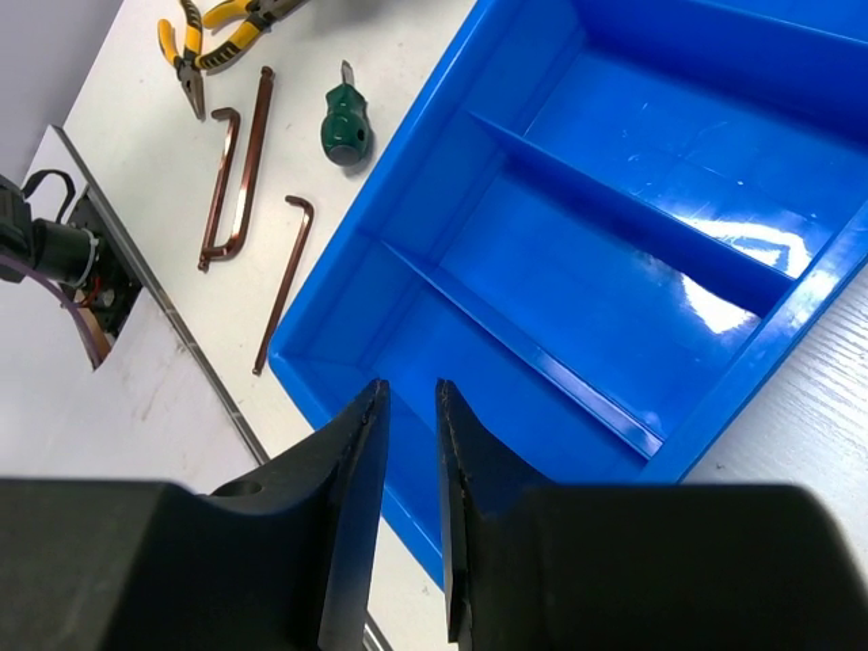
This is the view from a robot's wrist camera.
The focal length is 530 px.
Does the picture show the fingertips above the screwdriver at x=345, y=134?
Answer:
No.
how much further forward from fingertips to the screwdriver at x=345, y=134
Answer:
Around 10.4 in forward.
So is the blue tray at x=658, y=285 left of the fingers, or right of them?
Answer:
It's right for the blue tray at x=658, y=285.
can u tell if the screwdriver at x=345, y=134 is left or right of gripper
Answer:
Left.
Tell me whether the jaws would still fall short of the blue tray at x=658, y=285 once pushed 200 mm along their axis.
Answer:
no
